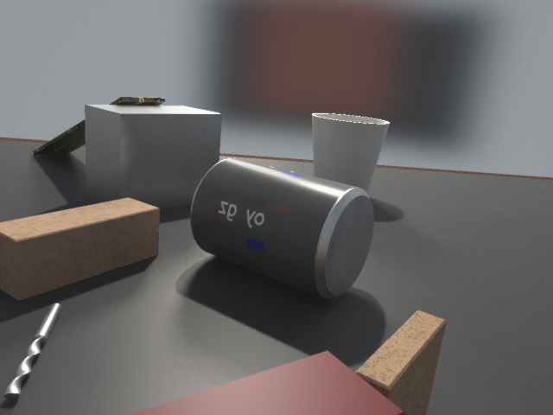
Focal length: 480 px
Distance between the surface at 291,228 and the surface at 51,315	5.5 inches
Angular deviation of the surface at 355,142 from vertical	8°
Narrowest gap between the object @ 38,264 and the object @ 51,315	0.9 inches
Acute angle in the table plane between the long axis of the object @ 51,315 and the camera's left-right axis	79°
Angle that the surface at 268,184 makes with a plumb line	57°
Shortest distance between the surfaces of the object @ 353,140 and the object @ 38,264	9.9 inches
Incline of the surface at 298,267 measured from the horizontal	75°
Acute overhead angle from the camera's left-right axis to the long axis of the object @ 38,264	55°
